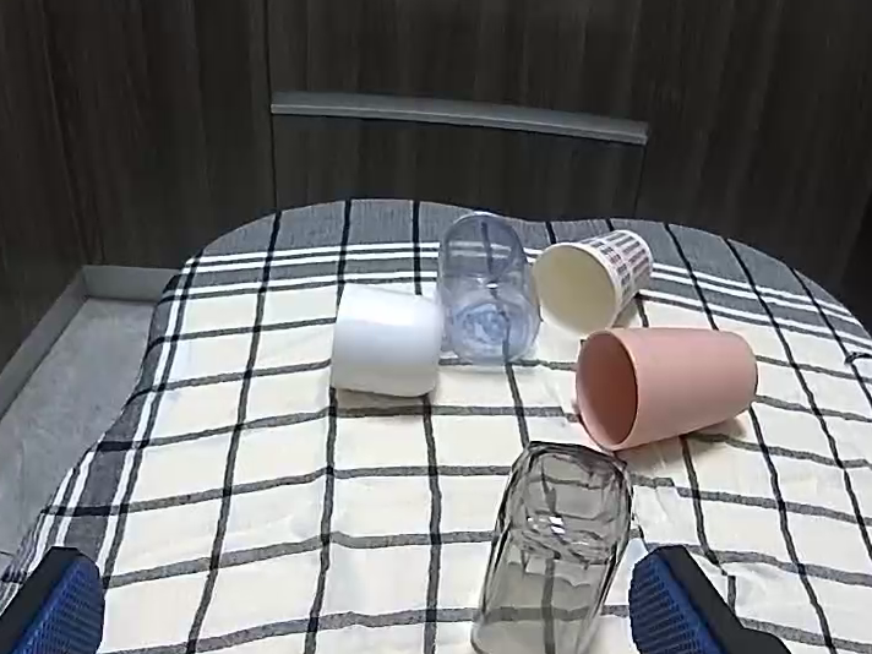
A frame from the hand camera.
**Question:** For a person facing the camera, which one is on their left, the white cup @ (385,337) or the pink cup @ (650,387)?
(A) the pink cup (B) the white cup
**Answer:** (A) the pink cup

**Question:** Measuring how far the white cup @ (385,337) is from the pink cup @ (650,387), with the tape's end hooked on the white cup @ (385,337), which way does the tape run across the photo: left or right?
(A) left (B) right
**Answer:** (B) right

